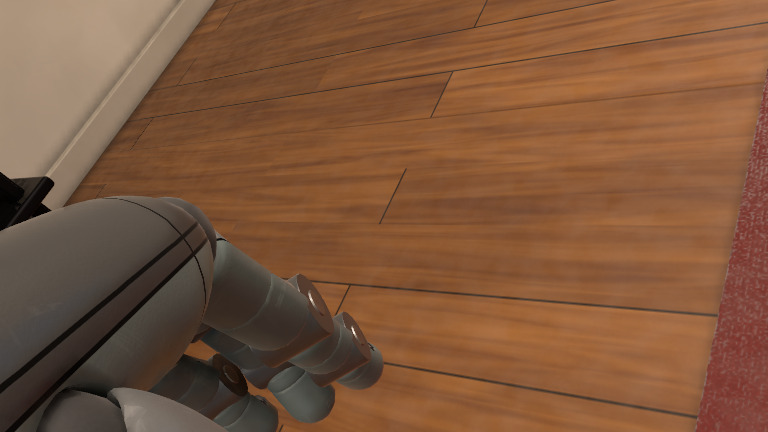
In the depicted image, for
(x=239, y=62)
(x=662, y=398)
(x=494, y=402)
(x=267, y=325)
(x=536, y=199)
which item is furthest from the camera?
(x=239, y=62)

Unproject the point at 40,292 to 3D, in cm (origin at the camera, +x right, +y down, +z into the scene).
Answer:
(-4.3, 1.0, 9.0)

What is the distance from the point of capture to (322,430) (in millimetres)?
1078

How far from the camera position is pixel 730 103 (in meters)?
1.049

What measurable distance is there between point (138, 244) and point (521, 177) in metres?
1.105

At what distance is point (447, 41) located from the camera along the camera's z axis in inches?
61.63

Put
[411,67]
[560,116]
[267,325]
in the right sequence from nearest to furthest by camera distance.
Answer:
[267,325] → [560,116] → [411,67]

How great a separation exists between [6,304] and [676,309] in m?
0.913

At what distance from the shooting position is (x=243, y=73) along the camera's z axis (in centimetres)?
203.7

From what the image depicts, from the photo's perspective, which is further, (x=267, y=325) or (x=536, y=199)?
(x=536, y=199)

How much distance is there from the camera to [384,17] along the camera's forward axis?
1791 millimetres

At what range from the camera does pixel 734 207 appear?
3.085 feet

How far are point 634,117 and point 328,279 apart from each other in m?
0.581

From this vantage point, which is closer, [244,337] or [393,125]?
[244,337]

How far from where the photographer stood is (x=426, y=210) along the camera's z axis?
4.133 feet

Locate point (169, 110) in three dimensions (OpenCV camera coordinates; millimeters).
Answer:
(-642, -316, 2158)

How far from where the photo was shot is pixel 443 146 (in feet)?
4.415

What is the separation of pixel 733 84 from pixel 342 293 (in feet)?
2.285

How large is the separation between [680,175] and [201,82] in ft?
5.032

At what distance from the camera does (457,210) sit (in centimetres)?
121.8

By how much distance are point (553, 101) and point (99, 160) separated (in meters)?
1.504

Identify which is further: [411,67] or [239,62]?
[239,62]

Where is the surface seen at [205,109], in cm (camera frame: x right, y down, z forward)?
(-50.1, -29.9, 202.3)
